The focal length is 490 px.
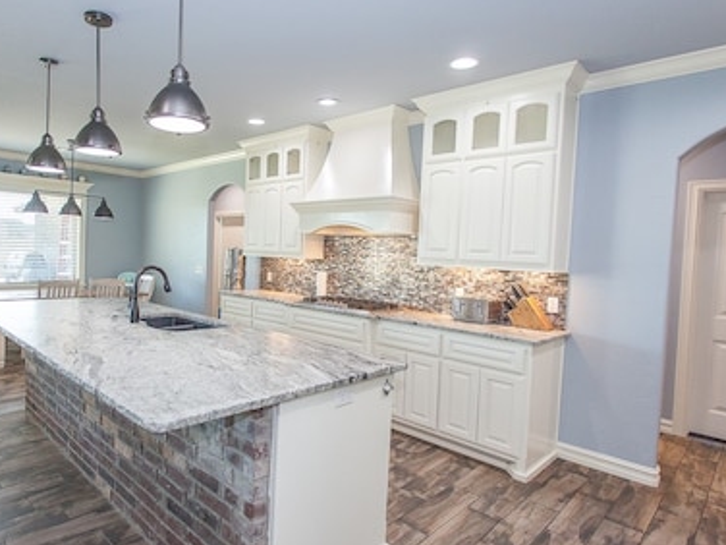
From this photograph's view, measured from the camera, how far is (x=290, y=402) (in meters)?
1.75

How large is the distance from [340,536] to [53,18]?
290 centimetres

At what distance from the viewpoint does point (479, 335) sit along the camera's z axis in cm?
342

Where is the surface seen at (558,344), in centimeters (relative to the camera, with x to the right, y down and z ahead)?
(127, 48, 360)

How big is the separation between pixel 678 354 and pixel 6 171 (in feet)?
25.2

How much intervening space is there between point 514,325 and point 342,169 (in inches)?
74.9

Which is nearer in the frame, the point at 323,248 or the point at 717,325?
the point at 717,325

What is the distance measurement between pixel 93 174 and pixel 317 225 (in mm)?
4433

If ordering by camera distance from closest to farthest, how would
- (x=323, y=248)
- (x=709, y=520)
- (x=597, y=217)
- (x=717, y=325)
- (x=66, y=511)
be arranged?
(x=66, y=511)
(x=709, y=520)
(x=597, y=217)
(x=717, y=325)
(x=323, y=248)

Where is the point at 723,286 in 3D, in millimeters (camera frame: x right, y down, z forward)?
(2622, 100, 4217)

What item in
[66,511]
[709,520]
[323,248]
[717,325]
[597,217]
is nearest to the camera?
[66,511]

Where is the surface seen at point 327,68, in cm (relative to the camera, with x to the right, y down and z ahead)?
(-26, -133, 318)

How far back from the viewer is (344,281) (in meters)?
4.92

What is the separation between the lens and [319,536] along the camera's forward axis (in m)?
1.93

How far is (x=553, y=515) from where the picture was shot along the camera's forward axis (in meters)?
2.88

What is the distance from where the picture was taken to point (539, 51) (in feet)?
9.93

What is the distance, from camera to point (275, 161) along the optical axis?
198 inches

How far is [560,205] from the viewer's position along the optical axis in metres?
3.46

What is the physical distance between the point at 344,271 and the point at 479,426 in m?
2.05

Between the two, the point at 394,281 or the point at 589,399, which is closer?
the point at 589,399

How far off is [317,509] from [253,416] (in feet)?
1.68

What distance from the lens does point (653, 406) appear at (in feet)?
11.1
